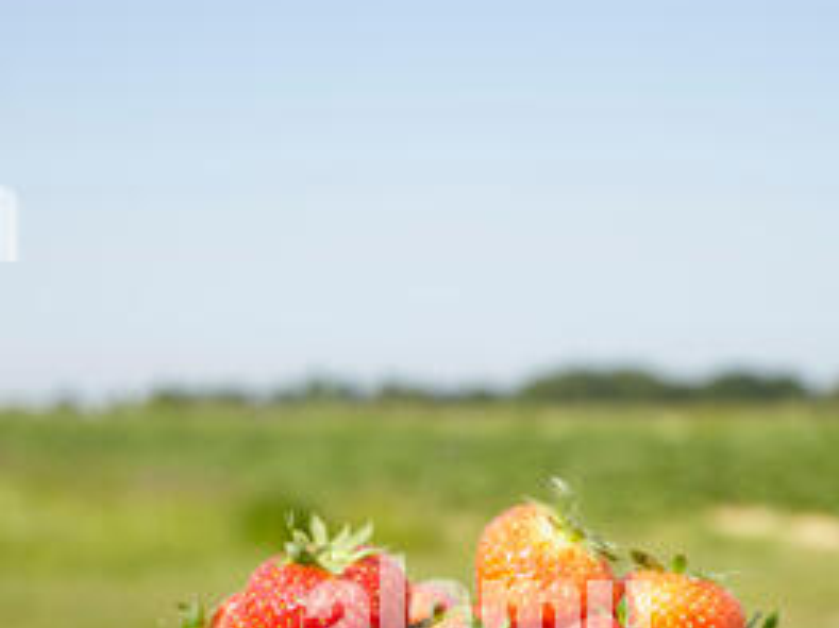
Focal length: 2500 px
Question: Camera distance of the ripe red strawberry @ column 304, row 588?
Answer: 49.8 cm

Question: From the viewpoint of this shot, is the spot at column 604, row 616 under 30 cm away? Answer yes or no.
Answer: no

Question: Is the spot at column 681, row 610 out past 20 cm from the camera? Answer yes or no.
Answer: yes

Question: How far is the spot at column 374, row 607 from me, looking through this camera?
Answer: 49.8 cm

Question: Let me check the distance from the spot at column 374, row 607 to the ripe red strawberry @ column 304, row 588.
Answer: 1.4 cm

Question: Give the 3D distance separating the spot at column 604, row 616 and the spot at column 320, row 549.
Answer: 6.1 cm

